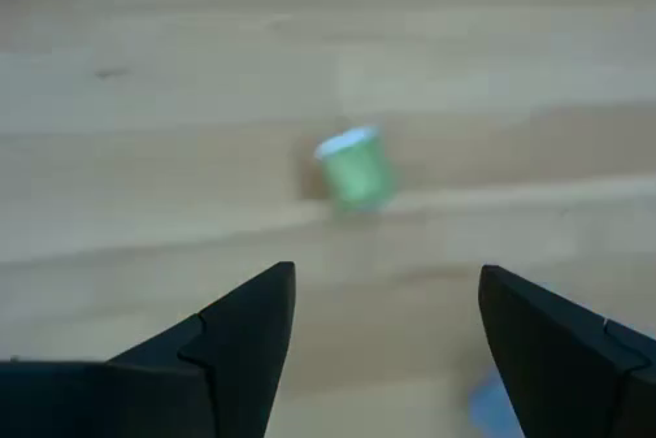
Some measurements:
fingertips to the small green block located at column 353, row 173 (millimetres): 97
